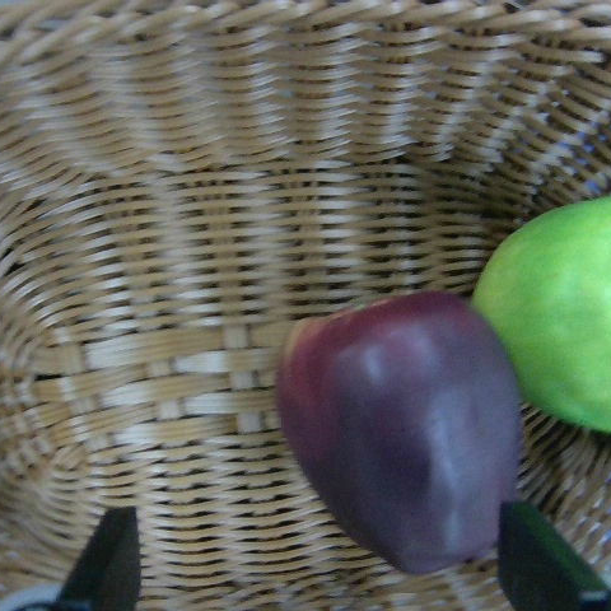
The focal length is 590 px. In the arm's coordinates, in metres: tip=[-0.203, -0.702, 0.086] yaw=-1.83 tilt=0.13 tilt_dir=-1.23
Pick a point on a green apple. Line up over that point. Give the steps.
Green apple: at (575, 292)
Spot straight below the gripper: (294, 473)
Gap right in the image ≈ 0.087 m
Gap up in the image ≈ 0.059 m
Image right, in the arm's axes = (cos(yaw), sin(yaw)) = (cos(-1.83), sin(-1.83)) = (-0.256, -0.967)
Image up, in the arm's axes = (-sin(yaw), cos(yaw)) = (0.967, -0.256)
Move = gap right * image right + gap up * image up = 0.087 * (-0.256, -0.967) + 0.059 * (0.967, -0.256) = (0.035, -0.099) m
Target = tip + move = (-0.203, -0.702) + (0.035, -0.099) = (-0.168, -0.801) m
Distance to move = sqrt(0.035^2 + (-0.099)^2) = 0.105 m
Lined up before moving (within 0.02 m)? 0.105 >= 0.02, so no
